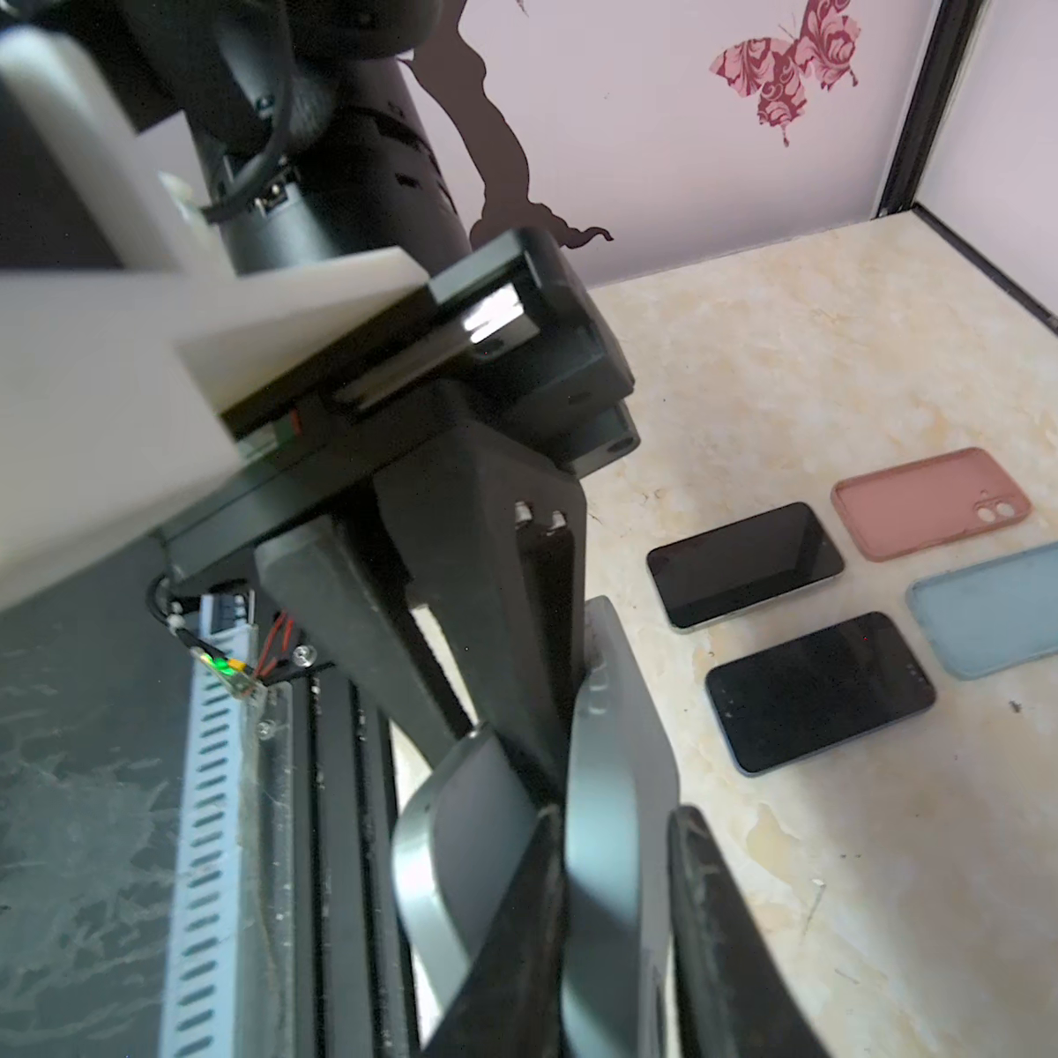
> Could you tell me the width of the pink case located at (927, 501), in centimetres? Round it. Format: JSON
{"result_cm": 8}
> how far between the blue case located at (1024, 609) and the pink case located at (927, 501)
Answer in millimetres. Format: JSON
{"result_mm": 104}
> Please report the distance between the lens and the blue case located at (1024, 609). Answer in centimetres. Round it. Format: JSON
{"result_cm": 44}
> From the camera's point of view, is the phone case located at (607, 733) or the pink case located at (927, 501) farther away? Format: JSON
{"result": "pink case"}
